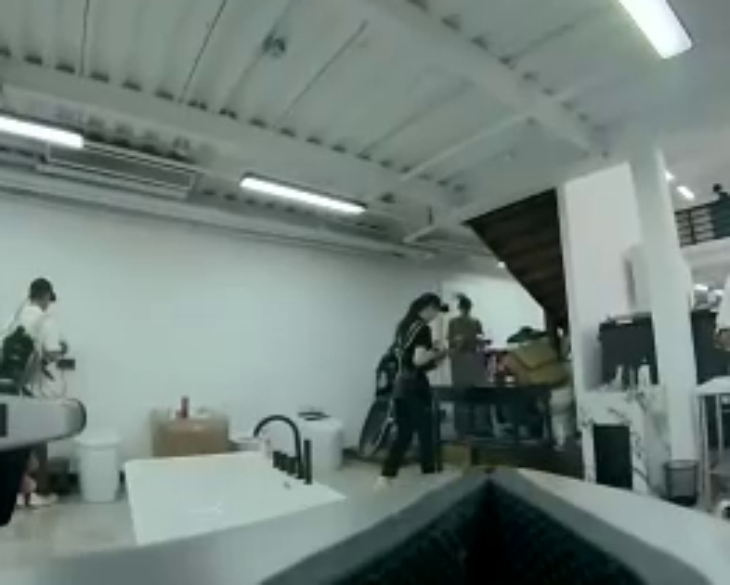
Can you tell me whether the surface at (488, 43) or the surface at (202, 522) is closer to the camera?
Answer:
surface at (202, 522)
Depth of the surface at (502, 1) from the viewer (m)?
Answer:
1.98
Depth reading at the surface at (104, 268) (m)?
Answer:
4.44
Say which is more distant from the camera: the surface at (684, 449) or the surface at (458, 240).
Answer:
surface at (458, 240)
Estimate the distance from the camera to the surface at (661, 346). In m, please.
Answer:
2.63
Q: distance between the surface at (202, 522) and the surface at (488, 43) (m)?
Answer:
2.89
